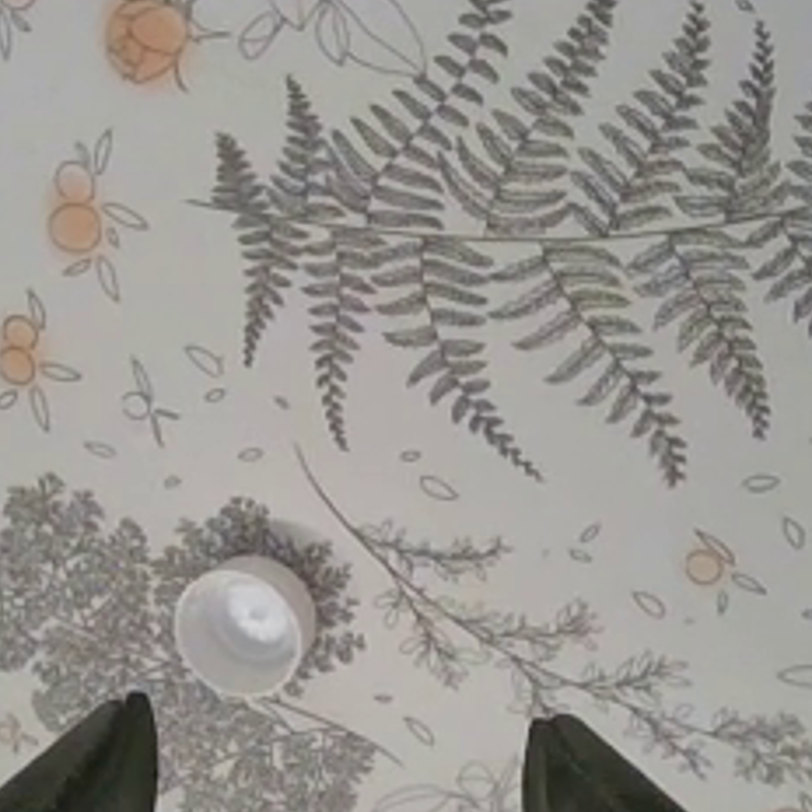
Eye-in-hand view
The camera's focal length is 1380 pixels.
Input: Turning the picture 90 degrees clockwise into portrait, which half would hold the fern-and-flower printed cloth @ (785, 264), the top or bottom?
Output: bottom
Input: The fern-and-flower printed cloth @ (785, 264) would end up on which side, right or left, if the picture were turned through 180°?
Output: left
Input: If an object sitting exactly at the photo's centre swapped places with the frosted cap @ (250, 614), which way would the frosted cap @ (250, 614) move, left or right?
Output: right
